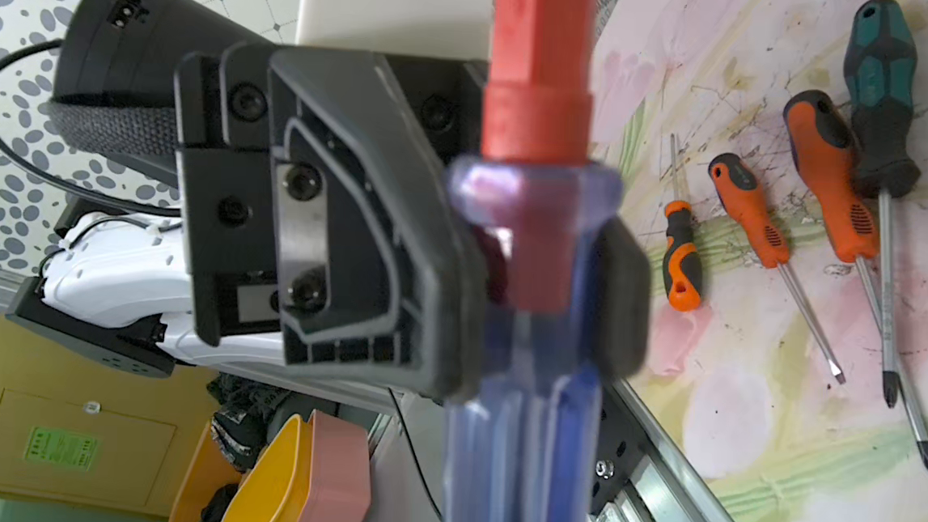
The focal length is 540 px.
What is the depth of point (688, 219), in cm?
39.9
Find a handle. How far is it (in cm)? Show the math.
Position in the image: (815, 127)
Edge pixels: (806, 90), (853, 261)
Size in pixels = sqrt((853 - 806)^2 + (261 - 90)^2) = 177 px
Real size ≈ 10.0 cm
Depth = focal length * real size / size in pixels = 540 * 10.0 / 177 = 30.5 cm
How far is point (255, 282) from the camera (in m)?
0.14
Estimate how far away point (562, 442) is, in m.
0.07
